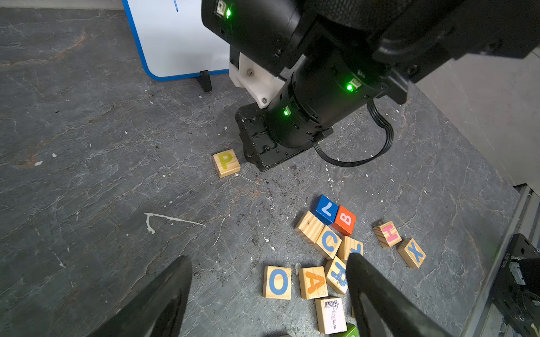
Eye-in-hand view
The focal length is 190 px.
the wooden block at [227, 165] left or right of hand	left
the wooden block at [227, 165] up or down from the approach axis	down
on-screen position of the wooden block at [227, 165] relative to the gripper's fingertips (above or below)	above
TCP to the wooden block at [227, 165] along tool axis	16.7 cm
